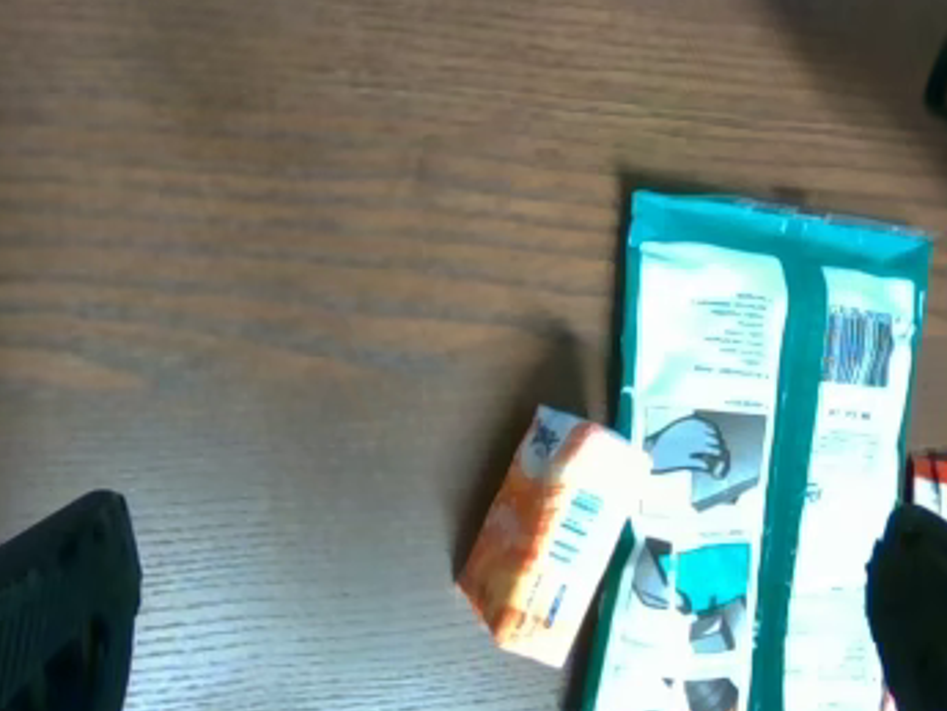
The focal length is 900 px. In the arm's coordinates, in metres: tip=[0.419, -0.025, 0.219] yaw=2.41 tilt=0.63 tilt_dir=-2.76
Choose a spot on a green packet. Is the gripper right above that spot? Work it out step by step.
Green packet: pixel (775, 292)
Going straight down, the gripper lands at: (314, 395)
Error right in the picture ≈ 0.170 m
Error up in the picture ≈ 0.038 m
Picture right, in the arm's axes = (cos(yaw), sin(yaw)) = (cos(2.41), sin(2.41)) = (-0.744, 0.668)
Picture up, in the arm's axes = (-sin(yaw), cos(yaw)) = (-0.668, -0.744)
Move = error right * picture right + error up * picture up = 0.170 * (-0.744, 0.668) + 0.038 * (-0.668, -0.744) = (-0.152, 0.085) m
New position = tip + move = (0.419, -0.025) + (-0.152, 0.085) = (0.267, 0.060) m
Length of the move = sqrt((-0.152)^2 + 0.085^2) = 0.174 m
Lined up (within 0.02 m)? 0.174 >= 0.02, so no
